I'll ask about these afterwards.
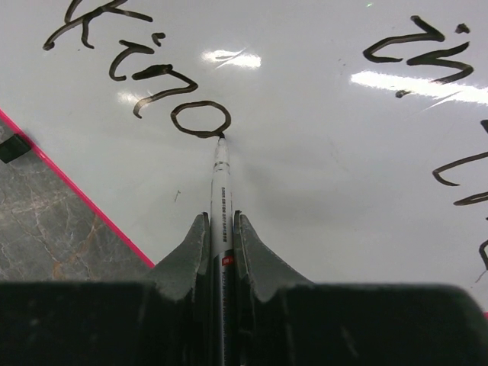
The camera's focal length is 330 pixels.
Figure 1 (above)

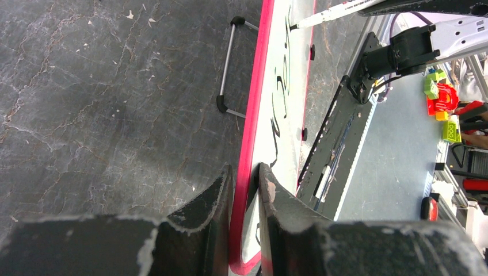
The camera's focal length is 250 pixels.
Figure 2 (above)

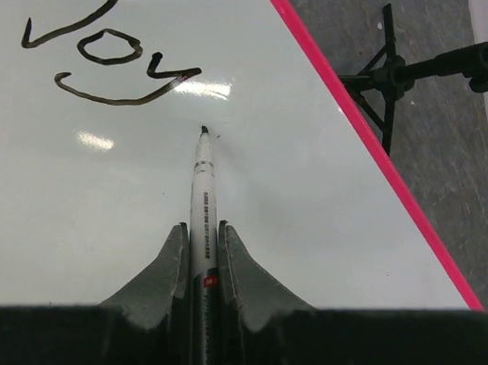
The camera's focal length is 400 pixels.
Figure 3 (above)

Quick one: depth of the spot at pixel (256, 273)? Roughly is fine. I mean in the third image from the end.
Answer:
~8 centimetres
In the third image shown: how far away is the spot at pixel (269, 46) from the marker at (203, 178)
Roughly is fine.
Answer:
~7 centimetres
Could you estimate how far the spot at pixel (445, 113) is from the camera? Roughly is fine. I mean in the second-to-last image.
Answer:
~83 centimetres
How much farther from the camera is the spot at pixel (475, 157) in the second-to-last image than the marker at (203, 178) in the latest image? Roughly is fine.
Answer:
280 centimetres
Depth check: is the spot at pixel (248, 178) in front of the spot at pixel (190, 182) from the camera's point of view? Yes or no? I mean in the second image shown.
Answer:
yes
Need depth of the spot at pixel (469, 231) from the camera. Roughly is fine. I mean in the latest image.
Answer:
~55 centimetres
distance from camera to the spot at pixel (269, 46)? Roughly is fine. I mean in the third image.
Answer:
~18 centimetres
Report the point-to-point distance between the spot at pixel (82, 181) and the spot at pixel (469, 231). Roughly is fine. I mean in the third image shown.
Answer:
~51 centimetres
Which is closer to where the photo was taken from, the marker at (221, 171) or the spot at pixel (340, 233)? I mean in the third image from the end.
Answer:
the marker at (221, 171)
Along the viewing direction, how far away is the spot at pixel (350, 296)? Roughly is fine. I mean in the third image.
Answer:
~23 centimetres
